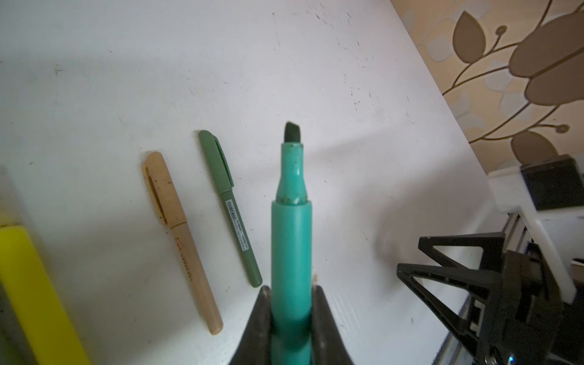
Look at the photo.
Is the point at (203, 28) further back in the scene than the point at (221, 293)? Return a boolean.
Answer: True
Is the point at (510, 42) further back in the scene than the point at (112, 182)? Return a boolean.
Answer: True
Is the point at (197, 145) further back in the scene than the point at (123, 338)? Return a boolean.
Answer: True
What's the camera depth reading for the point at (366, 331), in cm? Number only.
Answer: 20.9
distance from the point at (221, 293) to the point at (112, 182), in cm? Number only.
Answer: 11.3
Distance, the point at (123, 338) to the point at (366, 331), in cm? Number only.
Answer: 20.7
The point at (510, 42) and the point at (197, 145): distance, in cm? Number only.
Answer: 66.2
